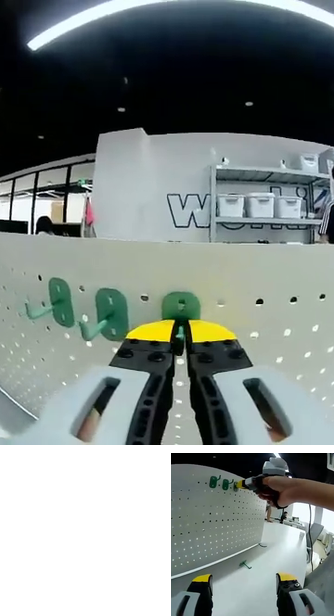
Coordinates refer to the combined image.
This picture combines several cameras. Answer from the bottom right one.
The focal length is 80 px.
I'd like to know the distance between the table at (280, 543) and the spot at pixel (222, 588). (in cm) -> 54.5 cm
Let me know the depth of the table at (280, 543). (in cm) -> 62.4 cm
At what distance from the camera does the spot at pixel (222, 588) appear? (in cm) -> 19.4 cm
The spot at pixel (231, 560) — depth? (in cm) -> 34.6 cm
Using depth, how far is the spot at pixel (231, 560) from the spot at pixel (243, 522)? (in cm) -> 18.4 cm
